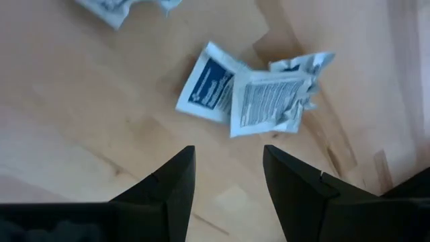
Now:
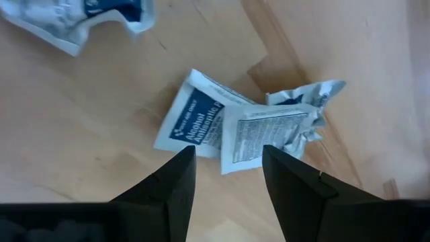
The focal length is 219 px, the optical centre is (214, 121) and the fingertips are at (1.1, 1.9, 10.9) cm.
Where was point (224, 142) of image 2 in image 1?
[233, 106]
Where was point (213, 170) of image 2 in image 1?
[223, 133]
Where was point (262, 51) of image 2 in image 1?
[264, 28]
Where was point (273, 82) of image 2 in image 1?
[273, 53]
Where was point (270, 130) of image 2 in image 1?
[271, 96]
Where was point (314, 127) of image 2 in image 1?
[308, 94]
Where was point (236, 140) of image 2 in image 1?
[243, 104]
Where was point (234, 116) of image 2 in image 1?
[242, 82]
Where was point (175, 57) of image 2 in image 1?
[194, 29]
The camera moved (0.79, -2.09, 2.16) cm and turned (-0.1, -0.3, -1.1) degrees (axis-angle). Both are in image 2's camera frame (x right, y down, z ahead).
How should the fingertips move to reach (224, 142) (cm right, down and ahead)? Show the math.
Match in image 1: (233, 106)
Lens distortion: small
Without the rotation = (233, 106) rotated by (0.1, 0.3, 1.1) degrees = (234, 106)
Shift in y = 106 - 142 = -36 px
Pixels from centre = 106 - 121 = -15 px
Depth = (focal length × move down - pixels from centre × move ahead) / shift = (219 × (-2.09) - (-15) × 2.16) / (-36) = (-457.71 - (-32.4)) / (-36) = -425.31 / (-36) = 11.8 cm
Right of the camera = (x - centre x) × depth / focal length = (224 - 214) × 11.8 / 219 = 0.5 cm
Down from the camera = (y - centre y) × depth / focal length = (142 - 121) × 11.8 / 219 = 1.1 cm
From the fingertips = (right, down, depth) - fingertips = (0.5, 1.1, 11.8) - (1.1, 1.9, 10.9) = (-0.6, -0.8, 0.9) cm
Between the fingers? maybe
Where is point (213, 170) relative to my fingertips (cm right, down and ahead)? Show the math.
Match in image 1: (223, 133)
Lens distortion: small
Without the rotation = (223, 133) rotated by (0.1, 0.3, 1.1) degrees = (224, 133)
Shift in y = 133 - 170 = -37 px
Pixels from centre = 133 - 121 = 12 px
Depth = (focal length × move down - pixels from centre × move ahead) / shift = (219 × (-2.09) - 12 × 2.16) / (-37) = (-457.71 - 25.92) / (-37) = -483.63 / (-37) = 13.1 cm
Right of the camera = (x - centre x) × depth / focal length = (213 - 214) × 13.1 / 219 = -0.1 cm
Down from the camera = (y - centre y) × depth / focal length = (170 - 121) × 13.1 / 219 = 2.9 cm
From the fingertips = (right, down, depth) - fingertips = (-0.1, 2.9, 13.1) - (1.1, 1.9, 10.9) = (-1.2, 1.0, 2.2) cm
Between the fingers? no
